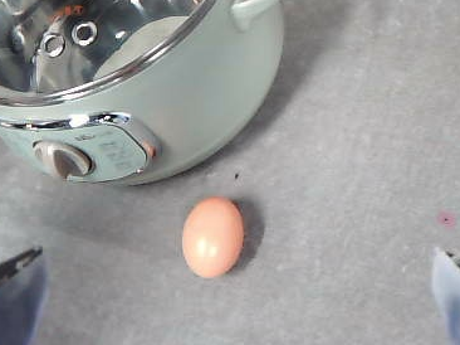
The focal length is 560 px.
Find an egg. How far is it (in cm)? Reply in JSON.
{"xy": [214, 224], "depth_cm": 38.9}
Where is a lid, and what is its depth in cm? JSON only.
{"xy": [47, 24], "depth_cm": 46.9}
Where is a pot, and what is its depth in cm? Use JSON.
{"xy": [116, 52], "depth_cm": 50.4}
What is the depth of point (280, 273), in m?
0.40
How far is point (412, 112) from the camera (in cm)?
42.7
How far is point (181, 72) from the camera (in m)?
0.36
